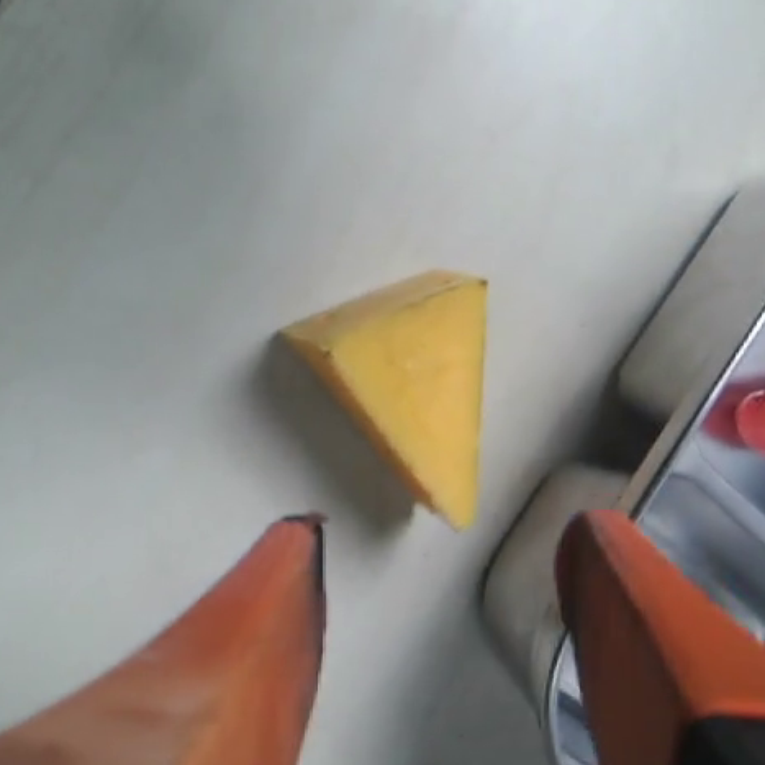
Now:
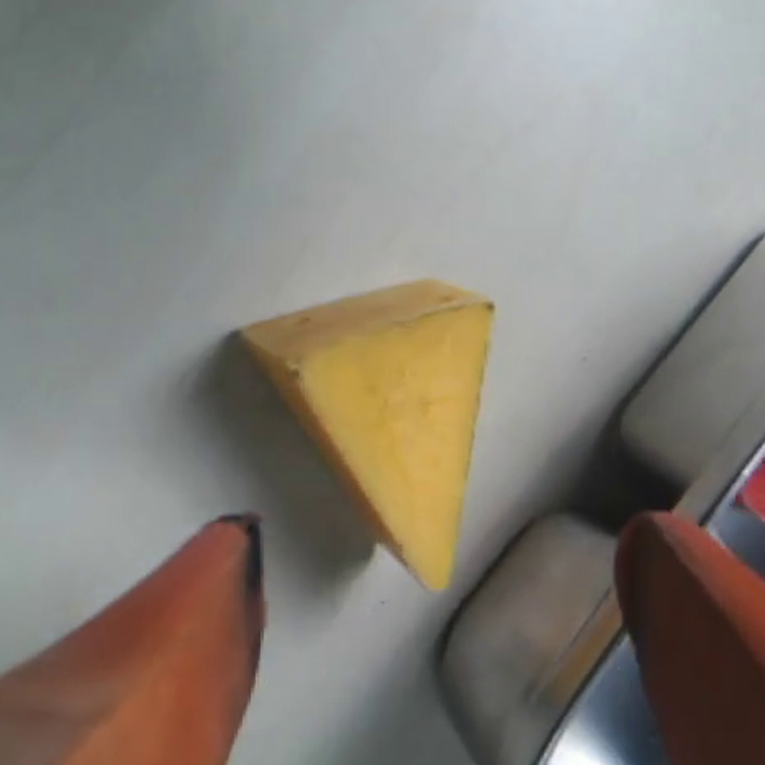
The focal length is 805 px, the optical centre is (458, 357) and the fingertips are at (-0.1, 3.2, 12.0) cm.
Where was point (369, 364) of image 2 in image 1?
[387, 340]
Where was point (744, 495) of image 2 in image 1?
[740, 431]
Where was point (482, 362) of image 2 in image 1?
[482, 331]
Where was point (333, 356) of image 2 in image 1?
[357, 337]
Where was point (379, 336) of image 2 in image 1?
[393, 317]
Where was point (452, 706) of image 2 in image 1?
[493, 637]
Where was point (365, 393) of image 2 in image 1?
[386, 364]
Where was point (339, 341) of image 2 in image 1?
[361, 325]
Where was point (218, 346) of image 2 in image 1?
[264, 347]
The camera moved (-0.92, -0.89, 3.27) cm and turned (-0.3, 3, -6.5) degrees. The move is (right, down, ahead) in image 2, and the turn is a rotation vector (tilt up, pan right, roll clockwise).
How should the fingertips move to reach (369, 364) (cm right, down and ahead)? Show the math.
Same point in image 1: (387, 340)
Lens distortion: small
With the camera's turn undone = (387, 340) rotated by (0.3, -3, 6.5) degrees = (347, 325)
Shift in y = 325 - 364 = -39 px
Pixels from centre = 325 - 357 = -32 px
Depth = (focal length · move down - pixels from centre · move ahead) / shift = (805 · (-0.89) - (-32) · 3.27) / (-39) = (-716.45 - (-104.64)) / (-39) = -611.81 / (-39) = 15.7 cm
Right of the camera = (x - centre x) · depth / focal length = (369 - 458) · 15.7 / 805 = -1.7 cm
Down from the camera = (y - centre y) · depth / focal length = (364 - 357) · 15.7 / 805 = 0.1 cm
From the fingertips = (right, down, depth) - fingertips = (-1.7, 0.1, 15.7) - (-0.1, 3.2, 12.0) = (-1.6, -3.1, 3.7) cm
If I closed now, would that point be between the fingertips? no
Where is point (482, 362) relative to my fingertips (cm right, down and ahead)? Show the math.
Same point in image 1: (482, 331)
Lens distortion: small
With the camera's turn undone = (482, 331) rotated by (0.3, -3, 6.5) degrees = (443, 327)
Shift in x = 443 - 482 = -39 px
Pixels from centre = 443 - 458 = -15 px
Depth = (focal length · move right - pixels from centre · move ahead) / shift = (805 · (-0.92) - (-15) · 3.27) / (-39) = (-740.6 - (-49.05)) / (-39) = -691.55 / (-39) = 17.7 cm
Right of the camera = (x - centre x) · depth / focal length = (482 - 458) · 17.7 / 805 = 0.5 cm
Down from the camera = (y - centre y) · depth / focal length = (362 - 357) · 17.7 / 805 = 0.1 cm
From the fingertips = (right, down, depth) - fingertips = (0.5, 0.1, 17.7) - (-0.1, 3.2, 12.0) = (0.6, -3.1, 5.7) cm
If I closed now, would that point be between the fingertips? no
